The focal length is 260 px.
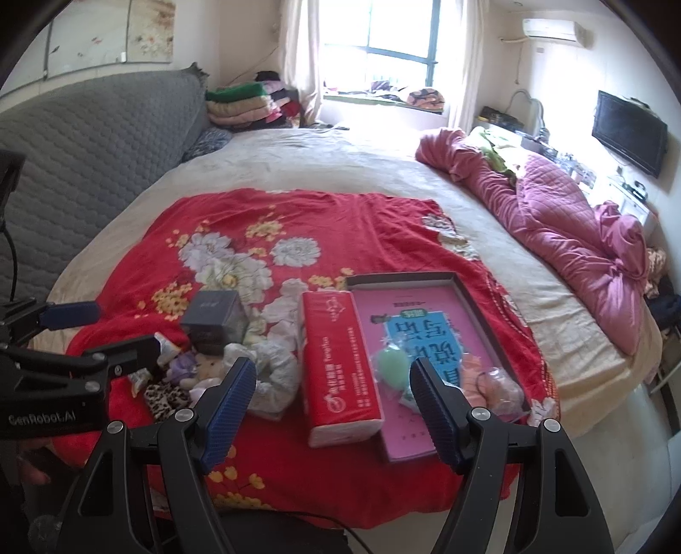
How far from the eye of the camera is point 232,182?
2.727ft

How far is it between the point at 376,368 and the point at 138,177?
116.2 centimetres

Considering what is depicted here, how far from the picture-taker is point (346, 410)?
0.771 ft

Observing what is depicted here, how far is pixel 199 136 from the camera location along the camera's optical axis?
4.292ft

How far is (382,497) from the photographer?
0.775 feet

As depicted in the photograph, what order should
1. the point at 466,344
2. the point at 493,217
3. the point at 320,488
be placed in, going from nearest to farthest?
the point at 320,488 → the point at 466,344 → the point at 493,217

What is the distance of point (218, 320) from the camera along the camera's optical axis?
1.089 ft

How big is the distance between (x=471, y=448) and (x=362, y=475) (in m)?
0.251

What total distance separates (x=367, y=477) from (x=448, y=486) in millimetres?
112

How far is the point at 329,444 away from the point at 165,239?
0.593 metres

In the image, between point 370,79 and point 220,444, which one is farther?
point 370,79

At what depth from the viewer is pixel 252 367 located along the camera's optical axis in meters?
0.113

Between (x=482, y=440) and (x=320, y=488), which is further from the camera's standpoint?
(x=320, y=488)

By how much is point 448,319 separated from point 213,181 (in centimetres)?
89.6

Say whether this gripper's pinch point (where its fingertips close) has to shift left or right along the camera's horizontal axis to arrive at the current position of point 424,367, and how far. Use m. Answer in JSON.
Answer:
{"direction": "right", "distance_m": 0.036}

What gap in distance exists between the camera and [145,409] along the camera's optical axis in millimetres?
269

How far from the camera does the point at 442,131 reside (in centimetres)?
97.6

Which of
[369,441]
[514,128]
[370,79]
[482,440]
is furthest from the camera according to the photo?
[370,79]

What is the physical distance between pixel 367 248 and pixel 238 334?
1.077 feet

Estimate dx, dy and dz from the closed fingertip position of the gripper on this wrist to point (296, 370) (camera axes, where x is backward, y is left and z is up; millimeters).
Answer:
(-180, 49, -59)

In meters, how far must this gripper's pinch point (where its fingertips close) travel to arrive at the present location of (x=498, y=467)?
0.091

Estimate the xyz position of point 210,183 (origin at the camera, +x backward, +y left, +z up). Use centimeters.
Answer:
(-83.2, 46.2, 40.1)

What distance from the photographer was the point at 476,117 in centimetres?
231.5

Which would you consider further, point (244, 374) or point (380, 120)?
point (380, 120)

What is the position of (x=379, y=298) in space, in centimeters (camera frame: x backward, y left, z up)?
(-45.5, -7.7, -1.1)

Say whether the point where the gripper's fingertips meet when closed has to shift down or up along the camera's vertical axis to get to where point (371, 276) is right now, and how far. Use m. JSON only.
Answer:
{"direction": "up", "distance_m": 0.063}

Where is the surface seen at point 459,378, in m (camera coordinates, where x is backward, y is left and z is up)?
(-0.346, -0.185, -0.128)
